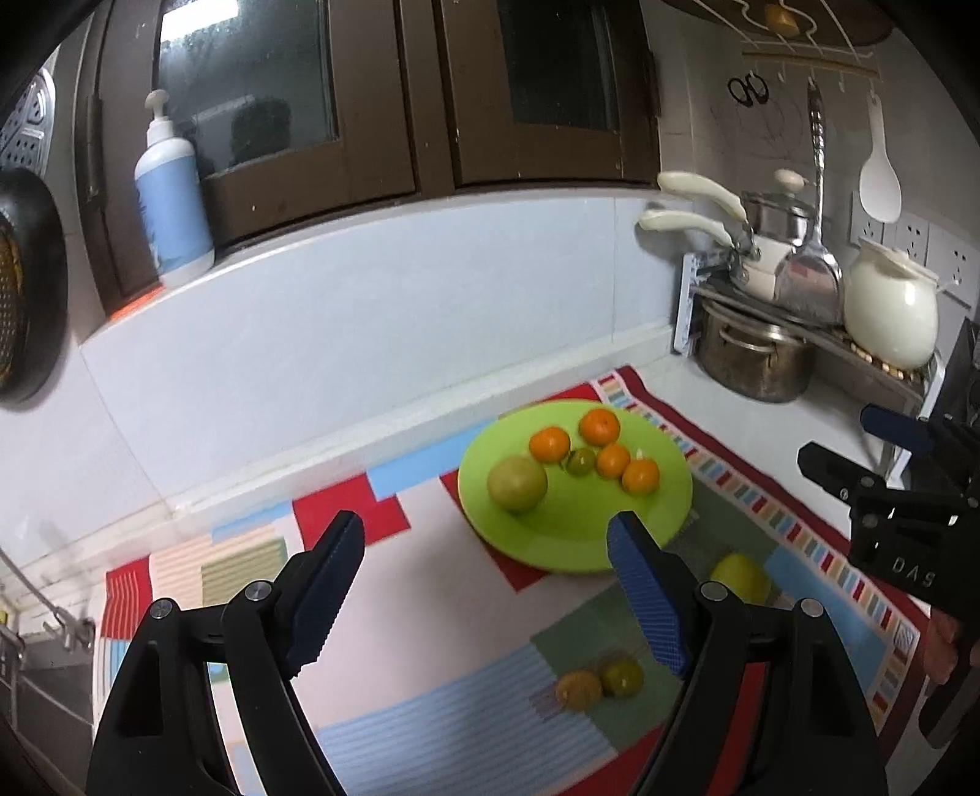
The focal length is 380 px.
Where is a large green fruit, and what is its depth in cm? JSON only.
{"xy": [515, 482], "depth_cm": 30.4}
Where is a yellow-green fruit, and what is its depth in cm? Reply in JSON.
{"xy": [736, 570], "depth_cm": 20.3}
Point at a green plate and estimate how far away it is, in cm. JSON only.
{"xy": [563, 534], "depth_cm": 29.9}
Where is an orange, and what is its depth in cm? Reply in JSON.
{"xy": [600, 427], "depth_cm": 36.3}
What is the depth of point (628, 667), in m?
0.184
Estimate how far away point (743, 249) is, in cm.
38.3
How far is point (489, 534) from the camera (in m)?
0.291
